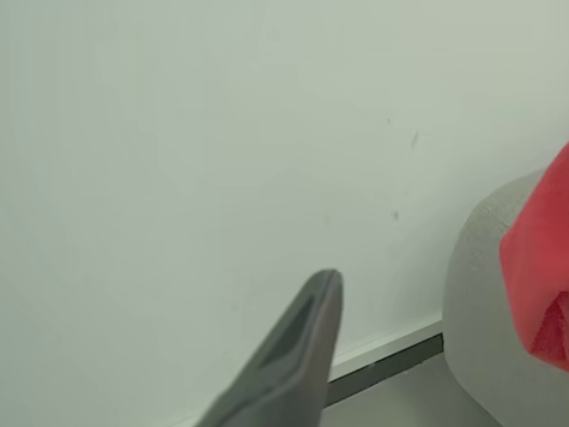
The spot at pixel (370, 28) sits 63.8 centimeters from the camera.
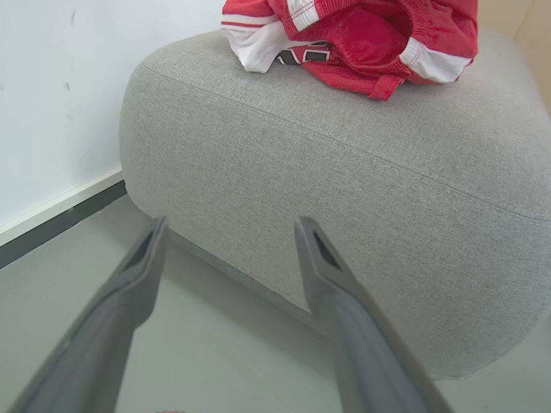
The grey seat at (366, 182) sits 31.5 centimeters from the camera.
